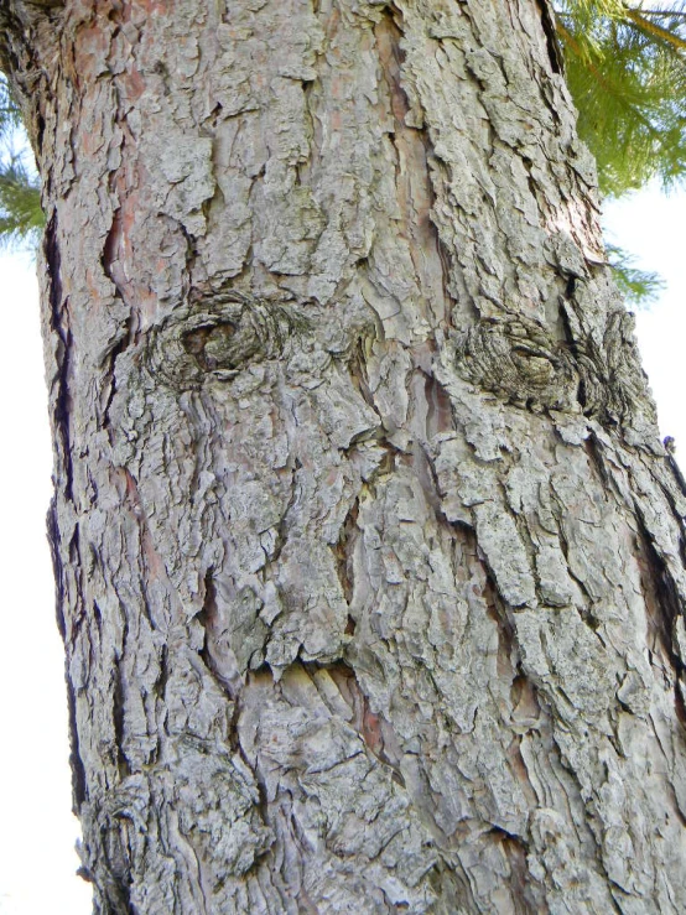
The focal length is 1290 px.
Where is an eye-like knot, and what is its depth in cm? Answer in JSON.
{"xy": [219, 338], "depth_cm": 109.2}
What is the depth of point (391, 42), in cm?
120.3
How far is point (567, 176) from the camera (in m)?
1.229
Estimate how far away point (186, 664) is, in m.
1.034
